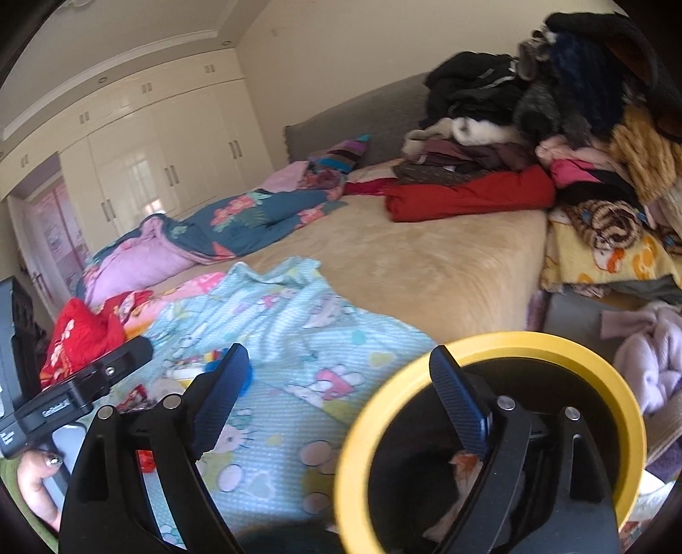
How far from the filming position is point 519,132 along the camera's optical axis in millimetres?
517

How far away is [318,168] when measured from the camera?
1582mm

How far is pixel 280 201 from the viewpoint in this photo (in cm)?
103.7

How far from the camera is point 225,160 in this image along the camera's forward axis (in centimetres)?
259.0

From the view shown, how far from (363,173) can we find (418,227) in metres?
0.92

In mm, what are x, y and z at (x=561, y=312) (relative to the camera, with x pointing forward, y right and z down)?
(485, 568, 83)

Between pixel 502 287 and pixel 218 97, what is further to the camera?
pixel 218 97

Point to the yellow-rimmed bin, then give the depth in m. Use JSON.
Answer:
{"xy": [405, 454], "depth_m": 0.187}

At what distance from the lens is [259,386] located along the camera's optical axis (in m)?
0.31

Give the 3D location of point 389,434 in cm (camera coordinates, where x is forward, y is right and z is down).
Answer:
(20.2, 4.5, 13.8)

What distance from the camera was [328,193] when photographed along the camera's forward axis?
123.4 centimetres

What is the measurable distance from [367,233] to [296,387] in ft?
1.76

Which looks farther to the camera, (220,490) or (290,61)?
(290,61)

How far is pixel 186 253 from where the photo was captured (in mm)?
1036

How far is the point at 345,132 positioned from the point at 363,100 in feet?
0.92

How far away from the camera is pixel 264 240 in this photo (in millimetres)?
967

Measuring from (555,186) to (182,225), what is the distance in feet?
4.97
